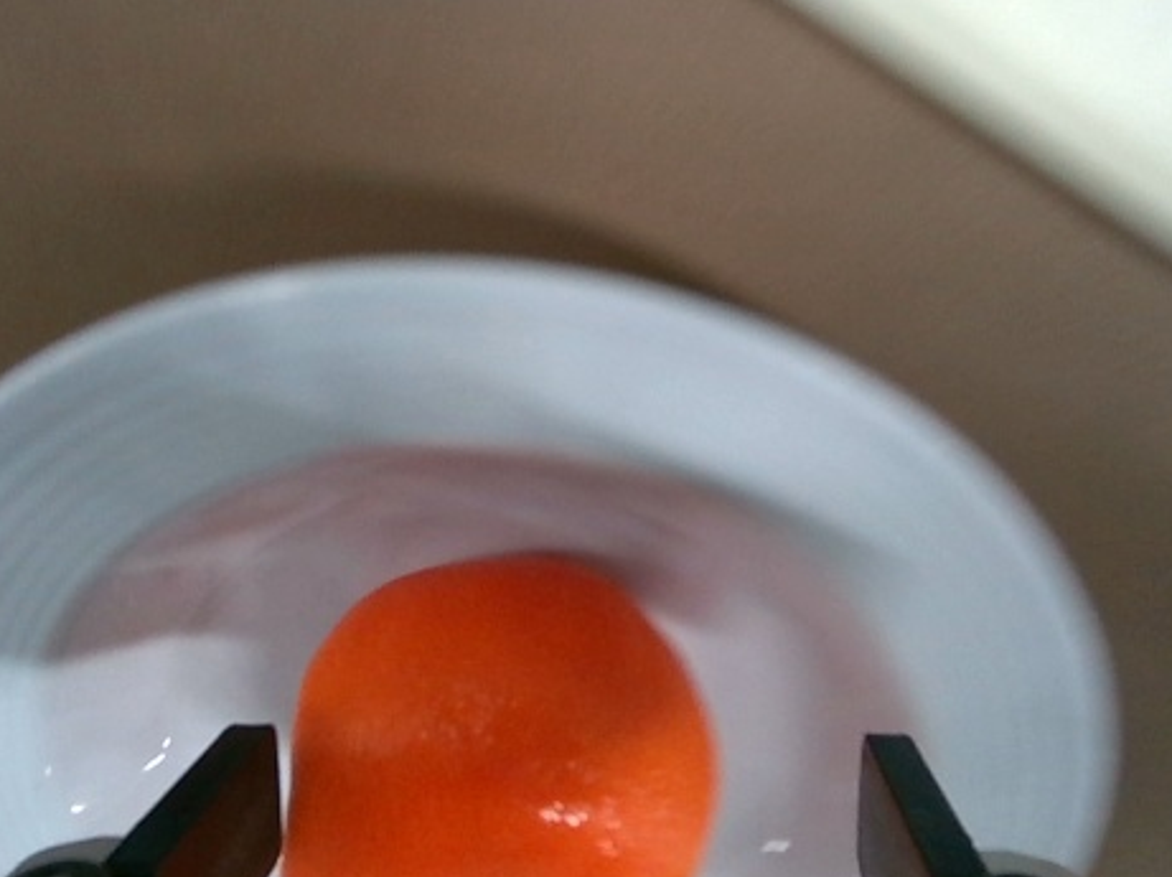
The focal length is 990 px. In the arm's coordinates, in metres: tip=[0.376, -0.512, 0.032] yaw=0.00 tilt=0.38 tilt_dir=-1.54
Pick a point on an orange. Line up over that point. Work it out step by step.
Orange: at (502, 774)
Going straight down, the gripper lands at: (571, 787)
Gap right in the image ≈ -0.008 m
Gap up in the image ≈ 0.022 m
Image right, in the arm's axes = (cos(yaw), sin(yaw)) = (cos(0.00), sin(0.00)) = (1.000, 0.000)
Image up, in the arm's axes = (-sin(yaw), cos(yaw)) = (0.000, 1.000)
Move = gap right · image right + gap up · image up = -0.008 · (1.000, 0.000) + 0.022 · (0.000, 1.000) = (-0.008, 0.022) m
Target = tip + move = (0.376, -0.512) + (-0.008, 0.022) = (0.368, -0.490) m
Length of the move = √((-0.008)² + 0.022²) = 0.023 m
Lined up to begin with (within 0.02 m)? 0.023 ≥ 0.02, so no
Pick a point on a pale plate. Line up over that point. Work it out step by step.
Pale plate: at (575, 341)
Going straight down, the gripper lands at: (571, 787)
Gap right in the image ≈ 0.004 m
Gap up in the image ≈ 0.074 m
Image right, in the arm's axes = (cos(yaw), sin(yaw)) = (cos(0.00), sin(0.00)) = (1.000, 0.000)
Image up, in the arm's axes = (-sin(yaw), cos(yaw)) = (0.000, 1.000)
Move = gap right · image right + gap up · image up = 0.004 · (1.000, 0.000) + 0.074 · (0.000, 1.000) = (0.004, 0.074) m
Target = tip + move = (0.376, -0.512) + (0.004, 0.074) = (0.380, -0.438) m
Length of the move = √(0.004² + 0.074²) = 0.074 m
Lined up to begin with (within 0.02 m)? 0.074 ≥ 0.02, so no
